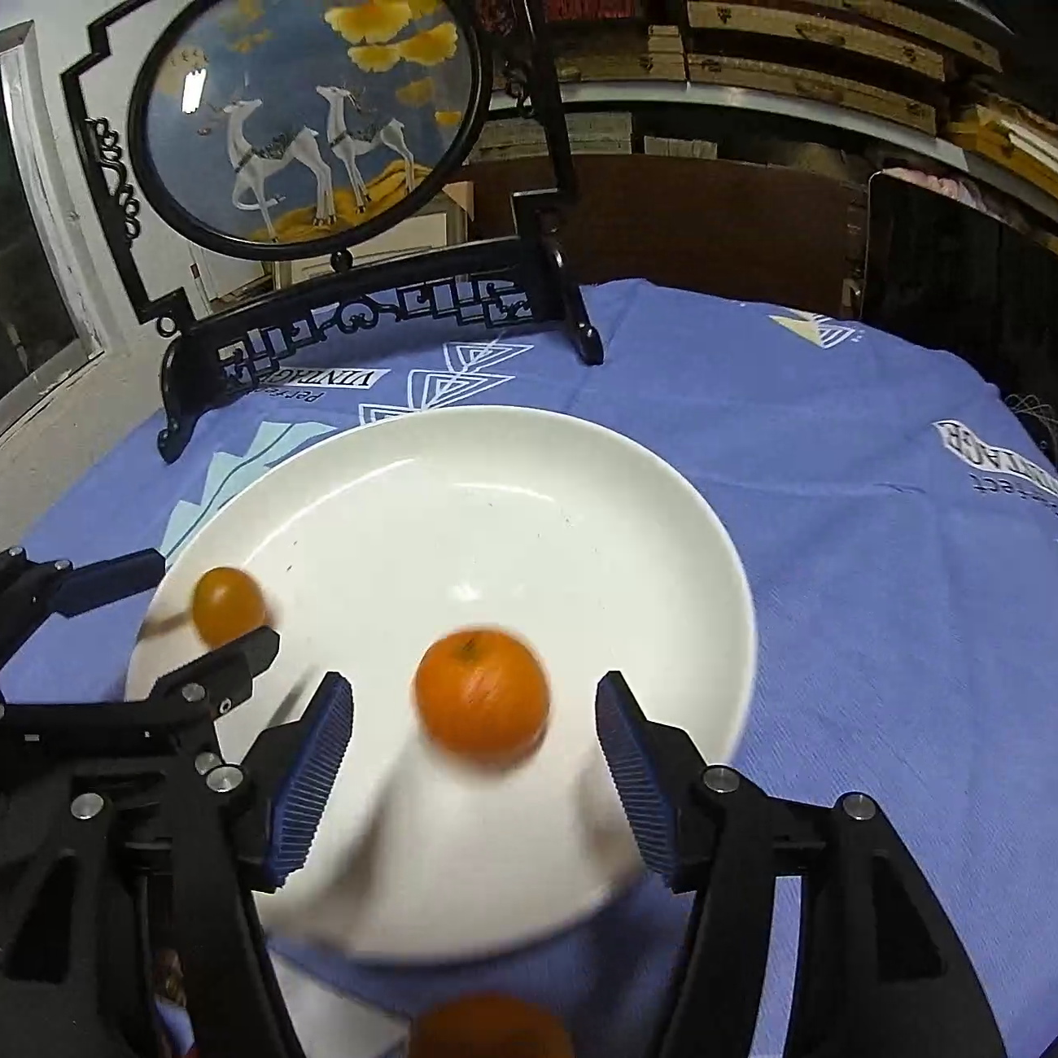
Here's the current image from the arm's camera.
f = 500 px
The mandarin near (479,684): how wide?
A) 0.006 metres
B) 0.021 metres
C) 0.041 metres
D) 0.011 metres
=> C)
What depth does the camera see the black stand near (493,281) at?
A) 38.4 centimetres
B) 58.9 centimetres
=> A)
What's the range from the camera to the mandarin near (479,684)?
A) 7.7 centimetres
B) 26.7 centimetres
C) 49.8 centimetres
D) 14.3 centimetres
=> D)
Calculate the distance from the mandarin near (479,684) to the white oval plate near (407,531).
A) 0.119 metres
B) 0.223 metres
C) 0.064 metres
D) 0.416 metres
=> A)
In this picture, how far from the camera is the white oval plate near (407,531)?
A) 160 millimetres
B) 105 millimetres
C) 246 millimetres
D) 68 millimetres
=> C)
